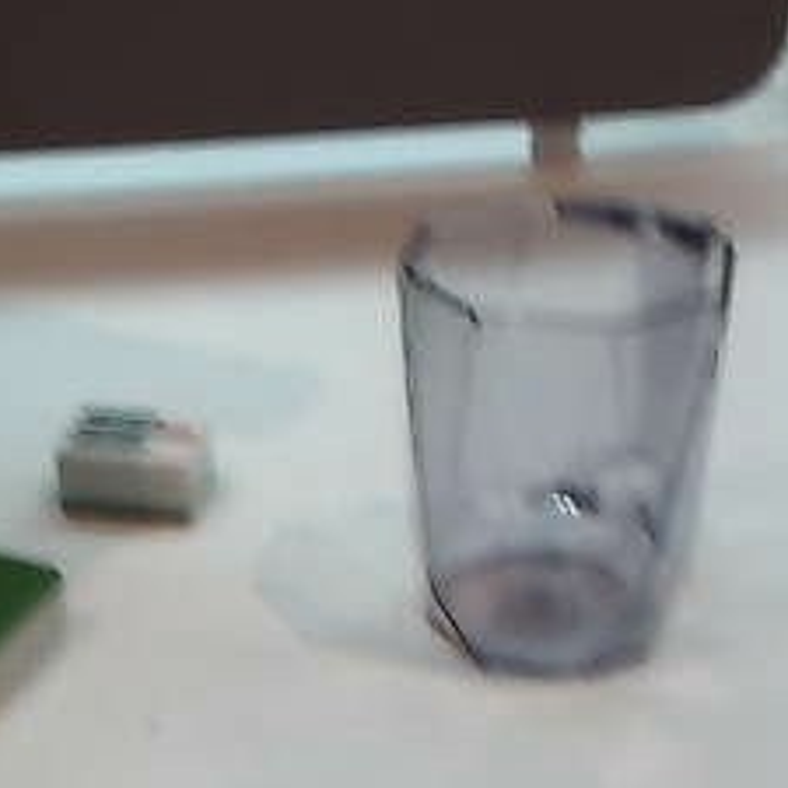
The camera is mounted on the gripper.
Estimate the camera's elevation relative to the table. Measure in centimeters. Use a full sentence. The camera is 25 cm above the table.
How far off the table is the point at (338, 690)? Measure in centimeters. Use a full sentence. The point at (338, 690) is 0 cm above the table.
